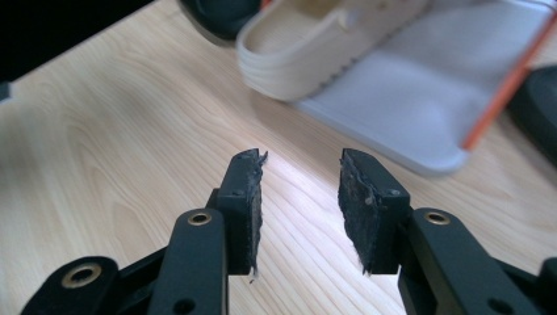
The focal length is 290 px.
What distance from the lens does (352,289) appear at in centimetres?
18.9

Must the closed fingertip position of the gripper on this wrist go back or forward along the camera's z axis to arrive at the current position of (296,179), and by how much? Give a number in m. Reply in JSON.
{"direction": "forward", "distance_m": 0.131}

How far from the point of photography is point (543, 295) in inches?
2.28

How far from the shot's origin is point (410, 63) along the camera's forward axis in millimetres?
283

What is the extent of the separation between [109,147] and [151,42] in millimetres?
188

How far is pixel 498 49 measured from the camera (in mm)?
274

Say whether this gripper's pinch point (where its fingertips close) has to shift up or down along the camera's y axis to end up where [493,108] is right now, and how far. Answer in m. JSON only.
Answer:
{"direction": "up", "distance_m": 0.041}

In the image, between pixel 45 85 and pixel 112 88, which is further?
pixel 45 85

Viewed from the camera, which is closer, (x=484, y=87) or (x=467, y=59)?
(x=484, y=87)

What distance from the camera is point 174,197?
25.5 centimetres

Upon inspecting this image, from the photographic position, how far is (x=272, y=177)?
249 mm

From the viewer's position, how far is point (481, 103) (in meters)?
0.24

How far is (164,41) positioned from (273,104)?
0.725 feet

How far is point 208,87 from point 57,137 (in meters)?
0.19

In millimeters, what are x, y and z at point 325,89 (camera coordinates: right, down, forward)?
(47, -67, 283)

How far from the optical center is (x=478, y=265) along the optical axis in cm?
5.5

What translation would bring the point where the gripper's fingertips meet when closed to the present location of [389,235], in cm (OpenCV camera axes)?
(2.1, 1.5, -3.5)

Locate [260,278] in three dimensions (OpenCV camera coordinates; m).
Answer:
(-0.012, 0.087, 0.203)

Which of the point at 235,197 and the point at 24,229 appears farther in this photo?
the point at 24,229

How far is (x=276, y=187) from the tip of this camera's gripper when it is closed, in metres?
0.13

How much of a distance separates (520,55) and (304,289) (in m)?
0.29

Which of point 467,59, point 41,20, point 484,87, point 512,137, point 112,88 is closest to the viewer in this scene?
point 512,137

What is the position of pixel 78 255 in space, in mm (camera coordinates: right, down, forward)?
(-170, 83, 240)

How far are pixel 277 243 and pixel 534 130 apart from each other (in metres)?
0.21

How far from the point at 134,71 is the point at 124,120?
89 millimetres

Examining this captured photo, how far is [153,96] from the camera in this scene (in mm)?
340

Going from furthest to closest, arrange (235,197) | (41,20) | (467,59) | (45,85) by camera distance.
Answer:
(41,20) → (45,85) → (467,59) → (235,197)
